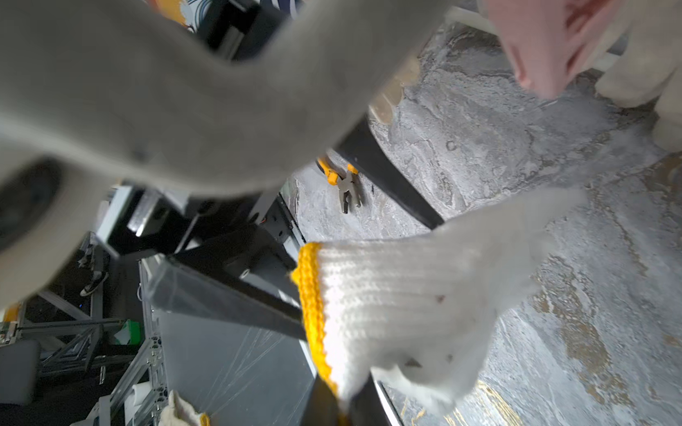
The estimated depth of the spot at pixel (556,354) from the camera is 0.242 m.
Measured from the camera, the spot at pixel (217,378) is 0.532 m away.
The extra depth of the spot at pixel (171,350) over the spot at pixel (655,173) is 0.434 m.
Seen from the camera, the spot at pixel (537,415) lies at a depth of 0.243 m.
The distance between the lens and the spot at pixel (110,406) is 0.773 m.
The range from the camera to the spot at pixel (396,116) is 0.393 m.
